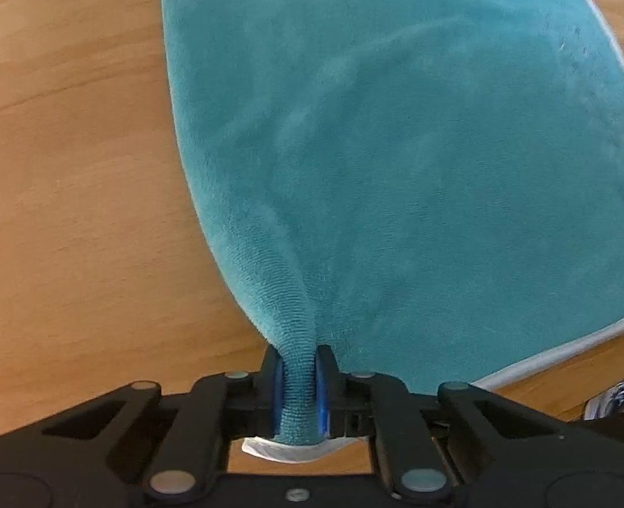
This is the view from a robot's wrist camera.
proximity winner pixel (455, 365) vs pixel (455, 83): Pixel (455, 365)
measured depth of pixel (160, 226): 18 cm
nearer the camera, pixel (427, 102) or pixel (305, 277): Pixel (305, 277)
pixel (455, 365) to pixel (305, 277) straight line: 8 cm
